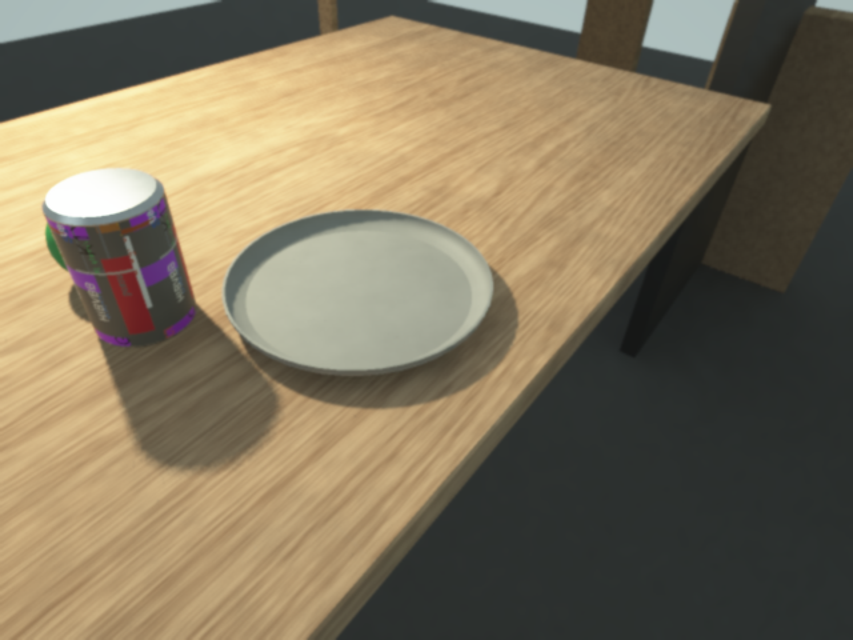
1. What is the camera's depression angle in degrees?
40
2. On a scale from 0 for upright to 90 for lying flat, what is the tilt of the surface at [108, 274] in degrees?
0
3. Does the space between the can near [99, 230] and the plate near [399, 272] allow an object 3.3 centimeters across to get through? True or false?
False.
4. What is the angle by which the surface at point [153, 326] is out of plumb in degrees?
0
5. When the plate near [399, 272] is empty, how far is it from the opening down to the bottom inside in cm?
1.5
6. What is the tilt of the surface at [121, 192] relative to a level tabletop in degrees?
0
